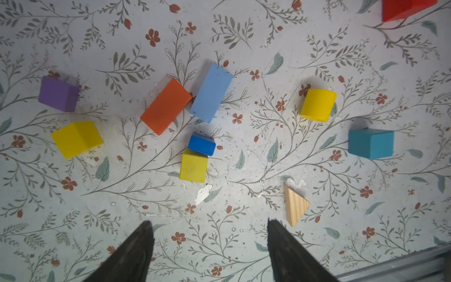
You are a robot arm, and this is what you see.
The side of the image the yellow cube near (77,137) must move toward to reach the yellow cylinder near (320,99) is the right.
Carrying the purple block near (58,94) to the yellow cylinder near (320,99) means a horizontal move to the right in the frame.
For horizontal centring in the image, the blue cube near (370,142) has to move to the left.
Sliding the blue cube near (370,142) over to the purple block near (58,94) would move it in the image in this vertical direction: up.
